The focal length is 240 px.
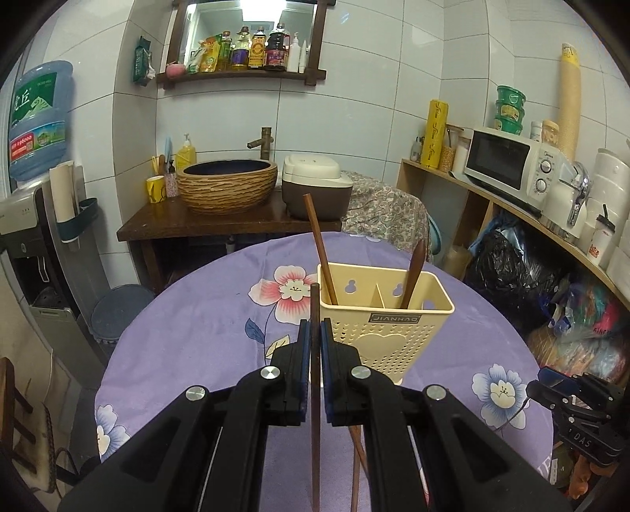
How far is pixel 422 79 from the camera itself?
0.942m

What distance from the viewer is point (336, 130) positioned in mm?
1048

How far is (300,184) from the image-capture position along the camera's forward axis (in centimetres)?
68.6

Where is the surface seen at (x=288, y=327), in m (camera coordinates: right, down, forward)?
(-0.043, 0.100, 0.376)

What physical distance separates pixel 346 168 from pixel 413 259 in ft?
3.407

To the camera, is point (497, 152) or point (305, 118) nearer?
point (497, 152)

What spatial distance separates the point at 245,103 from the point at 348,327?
3.551 feet

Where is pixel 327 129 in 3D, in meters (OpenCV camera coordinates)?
(0.057, -0.651, 1.038)

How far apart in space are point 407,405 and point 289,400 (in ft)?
0.128

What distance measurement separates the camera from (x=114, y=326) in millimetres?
577

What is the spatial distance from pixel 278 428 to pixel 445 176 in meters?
1.072

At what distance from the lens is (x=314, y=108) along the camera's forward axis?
0.966 metres

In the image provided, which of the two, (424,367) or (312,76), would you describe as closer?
(424,367)

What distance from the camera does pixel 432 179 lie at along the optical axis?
121.9 centimetres

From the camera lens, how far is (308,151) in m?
1.079

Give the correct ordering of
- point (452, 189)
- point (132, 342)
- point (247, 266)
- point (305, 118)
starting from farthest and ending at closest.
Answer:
1. point (452, 189)
2. point (305, 118)
3. point (247, 266)
4. point (132, 342)

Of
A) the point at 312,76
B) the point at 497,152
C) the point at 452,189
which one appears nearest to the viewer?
the point at 497,152

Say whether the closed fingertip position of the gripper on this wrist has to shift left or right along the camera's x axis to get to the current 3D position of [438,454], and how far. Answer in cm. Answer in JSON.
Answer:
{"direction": "right", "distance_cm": 3.3}

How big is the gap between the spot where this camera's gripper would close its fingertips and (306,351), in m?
0.035

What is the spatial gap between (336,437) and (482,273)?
73.3 centimetres

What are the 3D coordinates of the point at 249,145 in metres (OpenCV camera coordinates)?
(-0.266, -0.481, 0.864)

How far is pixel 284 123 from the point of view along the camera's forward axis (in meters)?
0.980

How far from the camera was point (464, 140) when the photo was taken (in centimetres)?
85.5

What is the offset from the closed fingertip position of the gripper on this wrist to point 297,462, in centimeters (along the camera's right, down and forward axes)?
(-2.0, 18.4, 6.9)

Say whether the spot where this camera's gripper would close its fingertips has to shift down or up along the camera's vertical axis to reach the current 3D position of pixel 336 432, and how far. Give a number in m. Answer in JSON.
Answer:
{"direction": "down", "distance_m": 0.165}

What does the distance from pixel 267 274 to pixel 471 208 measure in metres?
1.013

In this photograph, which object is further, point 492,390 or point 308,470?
point 492,390
